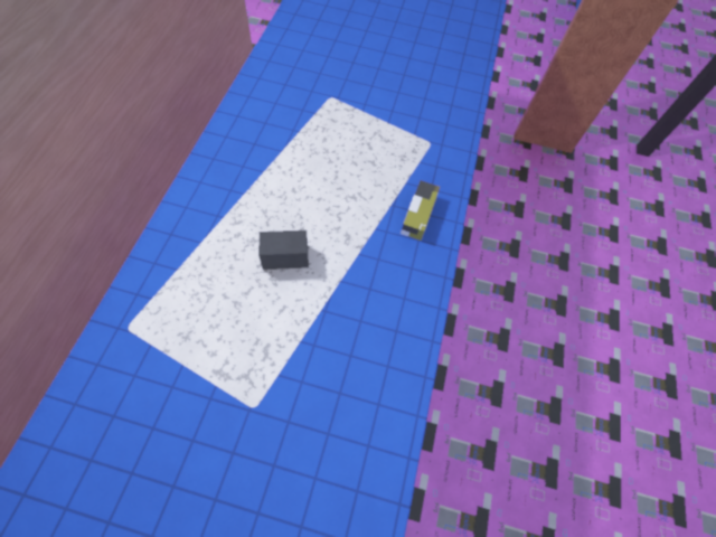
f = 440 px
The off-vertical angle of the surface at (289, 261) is 0°.
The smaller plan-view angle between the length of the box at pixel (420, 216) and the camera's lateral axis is 70°.
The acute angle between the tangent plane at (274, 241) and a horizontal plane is 0°.
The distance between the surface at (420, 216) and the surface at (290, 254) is 23.7 cm.
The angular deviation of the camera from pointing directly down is 28°.
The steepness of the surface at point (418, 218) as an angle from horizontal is 0°.
